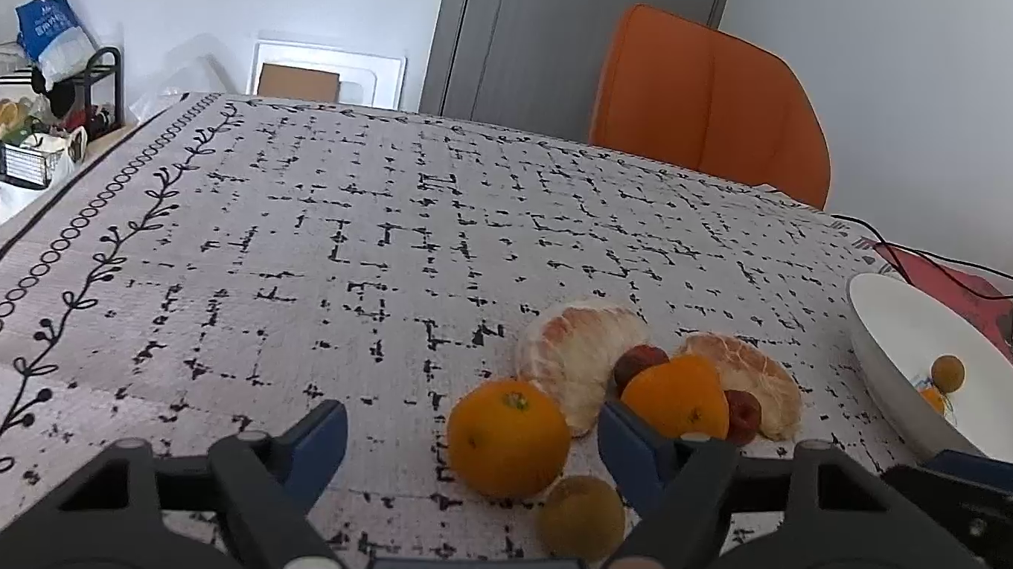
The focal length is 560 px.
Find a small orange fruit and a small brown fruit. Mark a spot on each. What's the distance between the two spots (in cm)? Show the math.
Small orange fruit: pixel (507, 431), depth: about 16.0 cm
Small brown fruit: pixel (743, 404), depth: about 20.4 cm
Difference across the image: about 10.0 cm
Depth difference = 20.4 - 16.0 = 4.4 cm
Straight-line distance = sqrt(difference across the image^2 + depth difference^2) = sqrt(10.0^2 + 4.4^2) = 10.9 cm
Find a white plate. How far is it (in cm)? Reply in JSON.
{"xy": [900, 327], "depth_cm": 31.6}
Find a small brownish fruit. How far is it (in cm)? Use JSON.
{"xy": [582, 515], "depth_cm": 14.8}
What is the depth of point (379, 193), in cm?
32.5
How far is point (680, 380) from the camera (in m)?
0.186
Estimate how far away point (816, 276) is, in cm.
38.5
